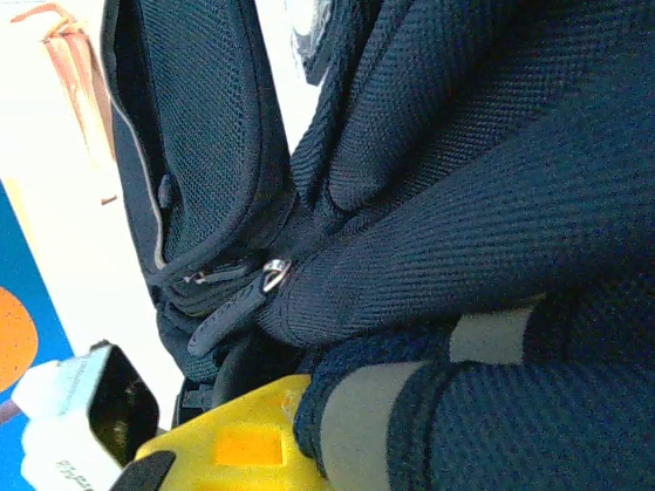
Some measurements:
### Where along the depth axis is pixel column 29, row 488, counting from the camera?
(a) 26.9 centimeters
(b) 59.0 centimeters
b

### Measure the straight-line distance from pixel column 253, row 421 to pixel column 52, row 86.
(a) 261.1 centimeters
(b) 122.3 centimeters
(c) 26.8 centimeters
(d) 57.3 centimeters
d

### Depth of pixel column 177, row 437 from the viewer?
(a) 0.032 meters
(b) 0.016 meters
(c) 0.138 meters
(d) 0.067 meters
d

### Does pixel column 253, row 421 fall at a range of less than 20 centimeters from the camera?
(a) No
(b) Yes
b

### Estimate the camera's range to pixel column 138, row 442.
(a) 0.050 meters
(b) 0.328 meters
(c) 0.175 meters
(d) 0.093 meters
c

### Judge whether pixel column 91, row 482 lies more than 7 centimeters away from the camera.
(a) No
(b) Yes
b

